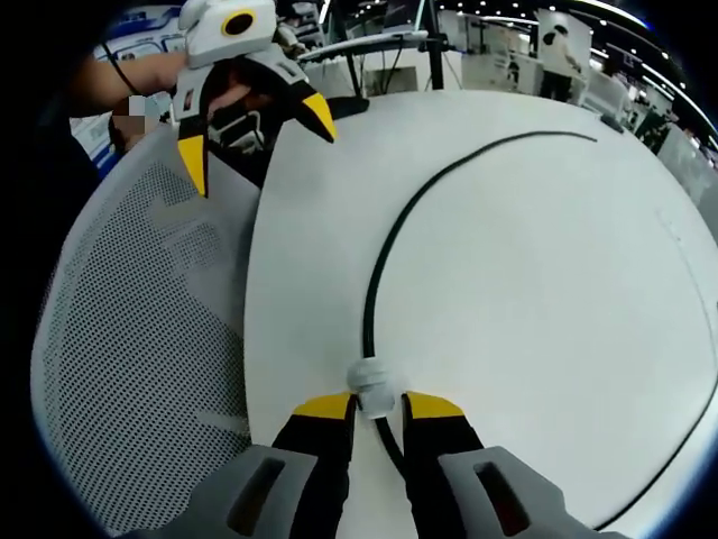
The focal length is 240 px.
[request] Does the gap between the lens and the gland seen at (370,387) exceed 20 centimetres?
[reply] no
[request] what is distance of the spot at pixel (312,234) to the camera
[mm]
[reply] 197
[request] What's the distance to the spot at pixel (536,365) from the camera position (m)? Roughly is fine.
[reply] 0.11
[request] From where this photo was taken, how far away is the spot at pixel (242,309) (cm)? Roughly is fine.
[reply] 19
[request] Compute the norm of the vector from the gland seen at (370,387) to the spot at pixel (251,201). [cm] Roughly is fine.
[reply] 25
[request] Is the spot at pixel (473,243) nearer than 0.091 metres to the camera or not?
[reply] no
